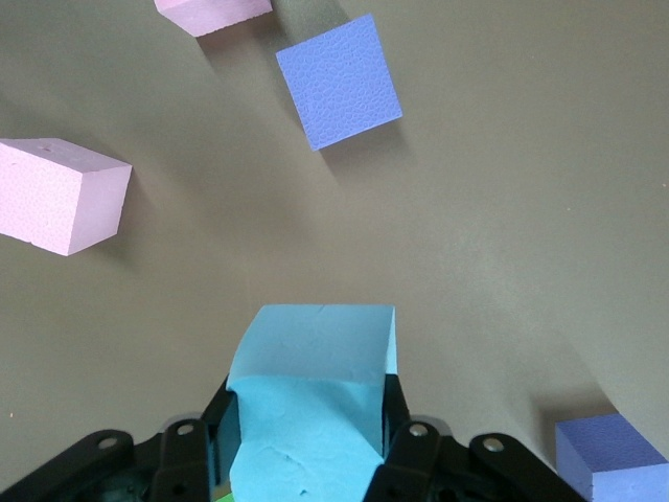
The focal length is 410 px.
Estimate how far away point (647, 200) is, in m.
0.317
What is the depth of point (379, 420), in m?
0.132
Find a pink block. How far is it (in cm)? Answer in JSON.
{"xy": [61, 188], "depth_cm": 25.9}
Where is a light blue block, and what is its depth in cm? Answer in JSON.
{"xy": [309, 368], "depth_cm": 13.6}
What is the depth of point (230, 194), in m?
0.321
